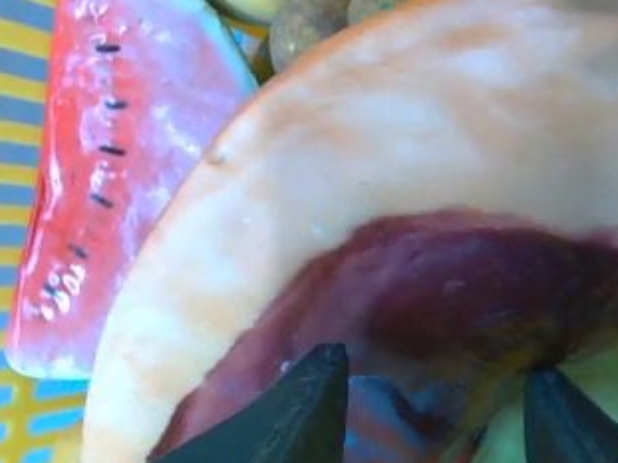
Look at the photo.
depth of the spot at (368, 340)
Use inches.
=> approx. 5.2 inches
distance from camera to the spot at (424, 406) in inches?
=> approx. 5.5 inches
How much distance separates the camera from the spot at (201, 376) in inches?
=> approx. 5.6 inches
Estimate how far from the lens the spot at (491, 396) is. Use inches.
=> approx. 5.5 inches
